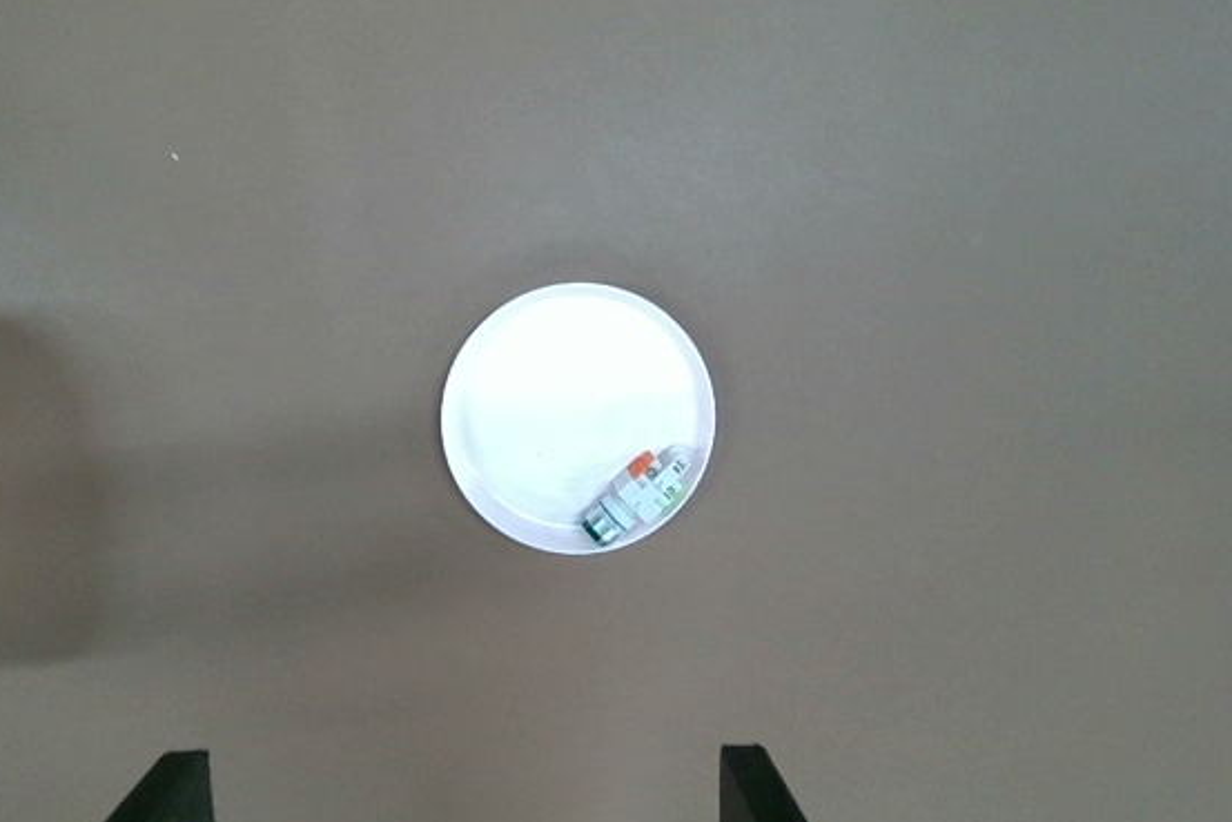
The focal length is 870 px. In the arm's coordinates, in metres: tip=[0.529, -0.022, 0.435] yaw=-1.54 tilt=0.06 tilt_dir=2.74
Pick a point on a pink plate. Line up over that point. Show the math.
Pink plate: pixel (553, 413)
Going straight down, the gripper lands at: (519, 424)
Gap right in the image ≈ 0.023 m
Gap up in the image ≈ 0.007 m
Image right, in the arm's axes = (cos(yaw), sin(yaw)) = (cos(-1.54), sin(-1.54)) = (0.031, -1.000)
Image up, in the arm's axes = (-sin(yaw), cos(yaw)) = (1.000, 0.031)
Move = gap right · image right + gap up · image up = 0.023 · (0.031, -1.000) + 0.007 · (1.000, 0.031) = (0.008, -0.023) m
Goal = tip + move = (0.529, -0.022) + (0.008, -0.023) = (0.537, -0.045) m
Distance to move = √(0.008² + (-0.023)²) = 0.024 m
Lined up before the move (within 0.02 m)? 0.024 ≥ 0.02, so no
